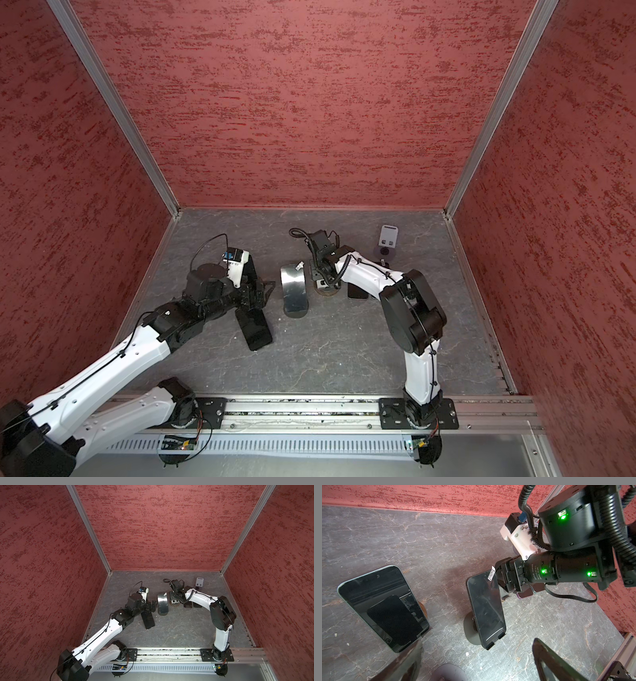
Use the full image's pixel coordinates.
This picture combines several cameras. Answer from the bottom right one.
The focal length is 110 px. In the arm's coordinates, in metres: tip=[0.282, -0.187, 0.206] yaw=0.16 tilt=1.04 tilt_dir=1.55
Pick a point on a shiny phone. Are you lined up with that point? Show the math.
Shiny phone: pixel (486, 608)
Where the gripper would land, going straight down: (451, 652)
Gap right in the picture: about 0.050 m
Gap up in the picture: about 0.068 m
Picture right, in the arm's axes = (cos(yaw), sin(yaw)) = (cos(0.16), sin(0.16)) = (0.987, 0.159)
Picture up, in the arm's axes = (-sin(yaw), cos(yaw)) = (-0.159, 0.987)
Move = gap right * picture right + gap up * picture up = 0.050 * (0.987, 0.159) + 0.068 * (-0.159, 0.987) = (0.039, 0.075) m
New position = tip + move = (0.282, -0.187) + (0.039, 0.075) = (0.321, -0.112) m
Length of the move = sqrt(0.039^2 + 0.075^2) = 0.085 m
Lined up (within 0.02 m)? 0.085 >= 0.02, so no
